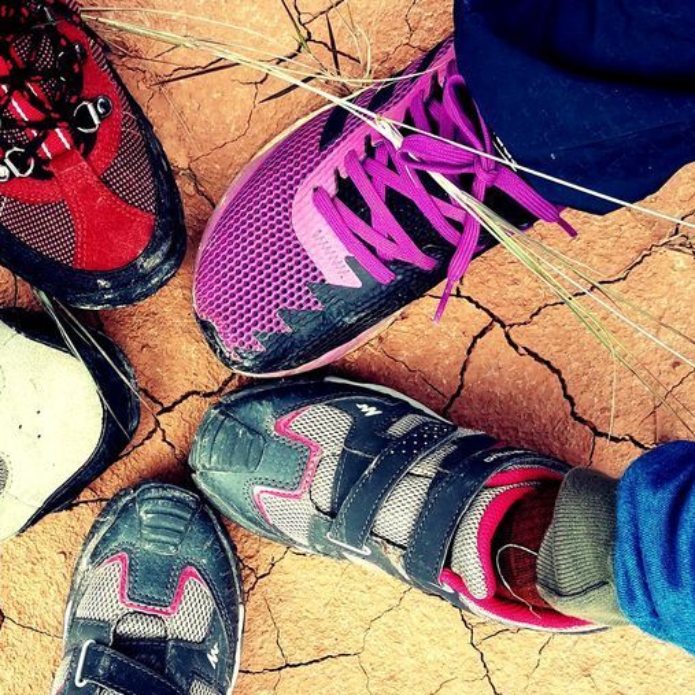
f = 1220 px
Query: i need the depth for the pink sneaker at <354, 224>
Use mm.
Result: 561 mm.
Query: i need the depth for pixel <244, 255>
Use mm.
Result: 579 mm.
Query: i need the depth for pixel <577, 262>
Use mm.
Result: 617 mm.
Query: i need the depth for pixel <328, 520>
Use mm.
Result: 587 mm.
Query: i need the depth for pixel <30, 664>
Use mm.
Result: 620 mm.
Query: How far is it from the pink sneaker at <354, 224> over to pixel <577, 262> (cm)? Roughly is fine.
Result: 13 cm.
